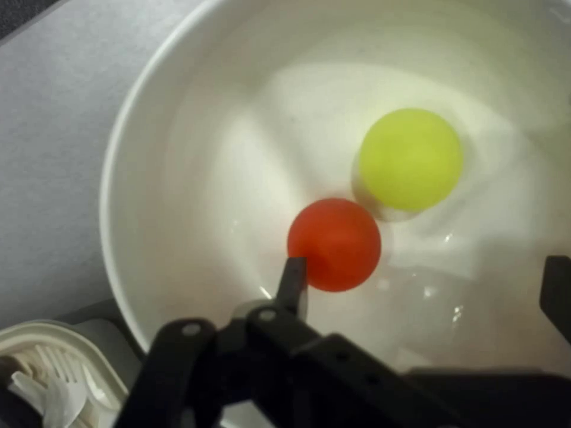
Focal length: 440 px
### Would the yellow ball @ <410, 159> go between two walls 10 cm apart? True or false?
true

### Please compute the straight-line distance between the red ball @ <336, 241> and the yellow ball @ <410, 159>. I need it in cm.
4.3 cm

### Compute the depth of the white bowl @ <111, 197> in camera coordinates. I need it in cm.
14.7 cm

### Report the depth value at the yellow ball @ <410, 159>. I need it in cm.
16.8 cm

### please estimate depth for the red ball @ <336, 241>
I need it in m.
0.162 m

